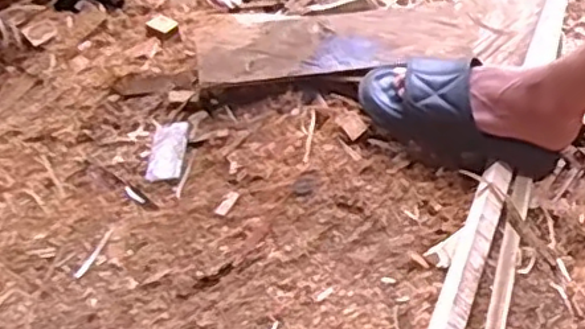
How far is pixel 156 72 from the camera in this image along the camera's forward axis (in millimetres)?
1074

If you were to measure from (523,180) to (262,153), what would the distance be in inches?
13.40

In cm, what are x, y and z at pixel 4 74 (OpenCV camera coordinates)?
(-42.1, -13.1, 117.9)

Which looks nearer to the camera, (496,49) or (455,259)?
(455,259)

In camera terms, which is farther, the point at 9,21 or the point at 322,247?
the point at 9,21

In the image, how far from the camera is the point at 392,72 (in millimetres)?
963

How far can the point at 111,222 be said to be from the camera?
3.139 feet

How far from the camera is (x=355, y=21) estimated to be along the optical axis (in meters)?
1.081

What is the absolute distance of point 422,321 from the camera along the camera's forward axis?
0.793m

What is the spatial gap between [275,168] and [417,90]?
20.9 cm

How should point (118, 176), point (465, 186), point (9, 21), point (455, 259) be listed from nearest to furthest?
point (455, 259)
point (465, 186)
point (118, 176)
point (9, 21)

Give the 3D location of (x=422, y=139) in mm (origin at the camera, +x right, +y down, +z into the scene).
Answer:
(168, -32, 940)

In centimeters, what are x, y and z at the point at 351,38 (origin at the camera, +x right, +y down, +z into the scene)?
(8.6, -17.7, 105.8)

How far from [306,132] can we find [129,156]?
23.8 cm

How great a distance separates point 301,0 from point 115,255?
491mm

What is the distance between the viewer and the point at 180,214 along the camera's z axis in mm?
953

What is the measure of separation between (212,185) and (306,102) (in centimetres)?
17.3

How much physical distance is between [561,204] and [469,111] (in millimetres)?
169

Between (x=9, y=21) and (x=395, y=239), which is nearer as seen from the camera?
(x=395, y=239)

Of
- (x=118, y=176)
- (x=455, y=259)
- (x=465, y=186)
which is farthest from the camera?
(x=118, y=176)

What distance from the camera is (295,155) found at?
0.973 metres

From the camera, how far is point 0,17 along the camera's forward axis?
119.8cm

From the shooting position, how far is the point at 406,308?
0.806 metres
